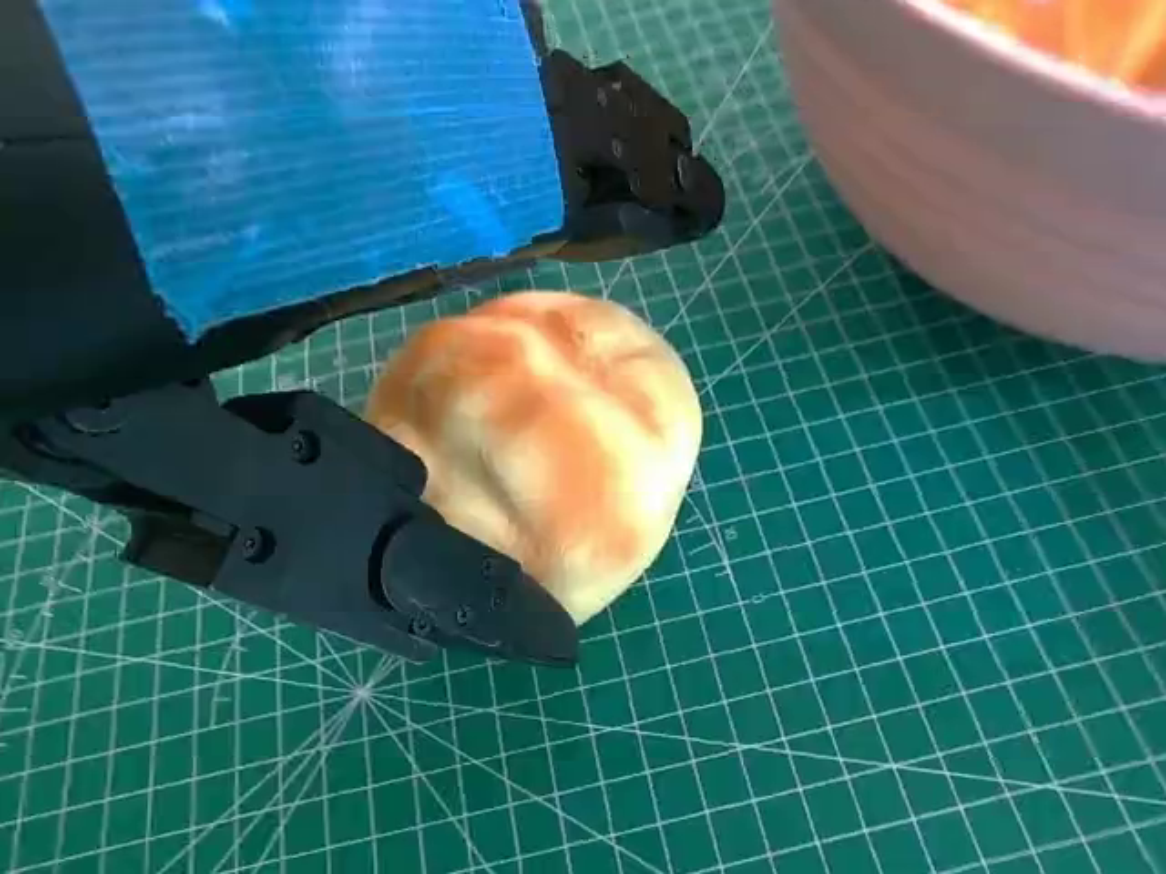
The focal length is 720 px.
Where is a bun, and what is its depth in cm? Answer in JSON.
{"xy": [538, 439], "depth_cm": 13.2}
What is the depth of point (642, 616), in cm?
16.1
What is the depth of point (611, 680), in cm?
15.5
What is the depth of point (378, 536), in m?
0.088
